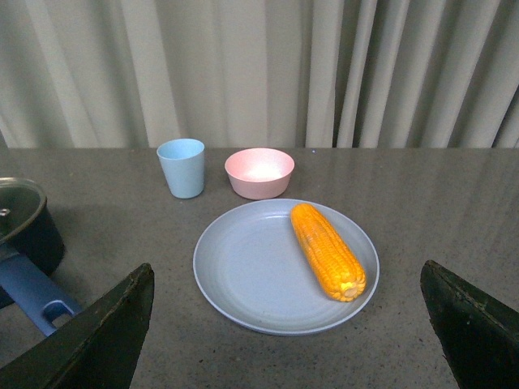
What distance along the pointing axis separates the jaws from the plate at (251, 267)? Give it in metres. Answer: 0.233 m.
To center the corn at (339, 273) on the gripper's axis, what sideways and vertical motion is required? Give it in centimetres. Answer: Right: 7.7 cm, down: 17.4 cm.
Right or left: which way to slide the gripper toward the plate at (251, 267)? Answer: Left.
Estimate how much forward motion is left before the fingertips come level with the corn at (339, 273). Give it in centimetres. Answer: 18.4 cm.
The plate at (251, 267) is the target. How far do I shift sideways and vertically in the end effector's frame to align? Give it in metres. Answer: Left: 0.019 m, down: 0.211 m.
